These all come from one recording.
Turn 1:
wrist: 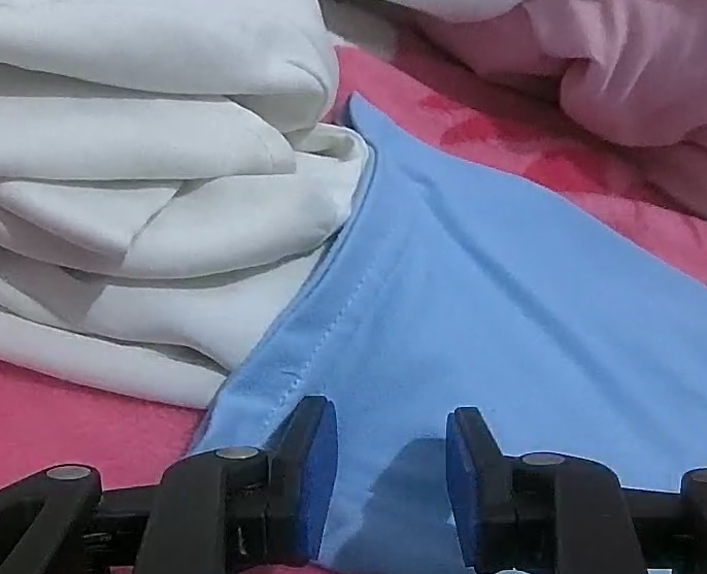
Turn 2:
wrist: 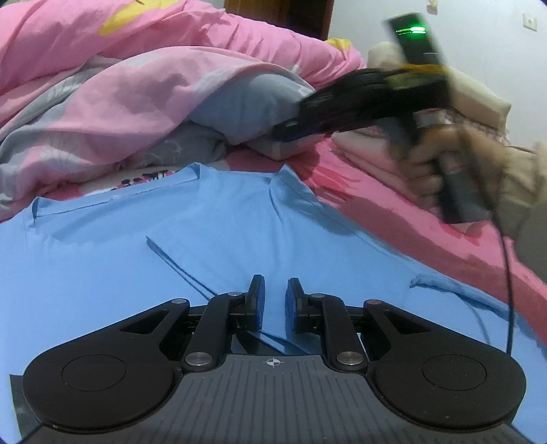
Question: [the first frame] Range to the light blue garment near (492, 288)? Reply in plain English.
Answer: That's 19.7 centimeters.

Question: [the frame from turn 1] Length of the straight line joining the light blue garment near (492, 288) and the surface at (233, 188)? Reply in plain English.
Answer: Around 7.4 centimeters, point to point.

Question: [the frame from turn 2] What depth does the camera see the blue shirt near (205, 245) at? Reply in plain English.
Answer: It's roughly 17.9 centimeters from the lens.

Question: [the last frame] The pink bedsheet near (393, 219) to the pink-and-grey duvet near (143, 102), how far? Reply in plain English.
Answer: Roughly 31.2 centimeters.

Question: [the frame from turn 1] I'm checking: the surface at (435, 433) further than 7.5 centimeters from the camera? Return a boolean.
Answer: true

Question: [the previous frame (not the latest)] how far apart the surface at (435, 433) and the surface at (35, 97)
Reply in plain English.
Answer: About 10.2 centimeters.

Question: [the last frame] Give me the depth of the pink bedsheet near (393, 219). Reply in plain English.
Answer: Maybe 28.4 centimeters.

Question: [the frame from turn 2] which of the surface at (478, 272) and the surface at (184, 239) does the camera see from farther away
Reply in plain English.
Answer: The surface at (478, 272), I'd say.

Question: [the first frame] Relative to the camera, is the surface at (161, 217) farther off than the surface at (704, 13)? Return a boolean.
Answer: false

